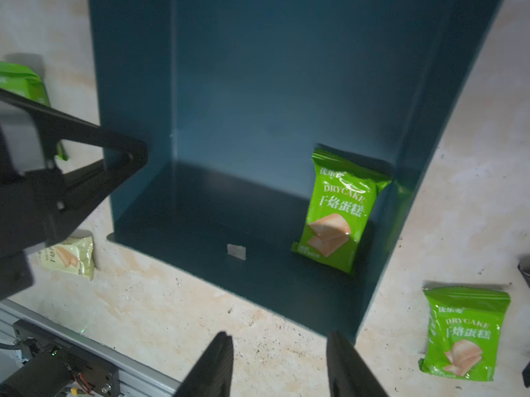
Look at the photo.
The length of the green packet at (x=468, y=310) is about 0.07 meters.
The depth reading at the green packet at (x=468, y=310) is 0.17 meters.
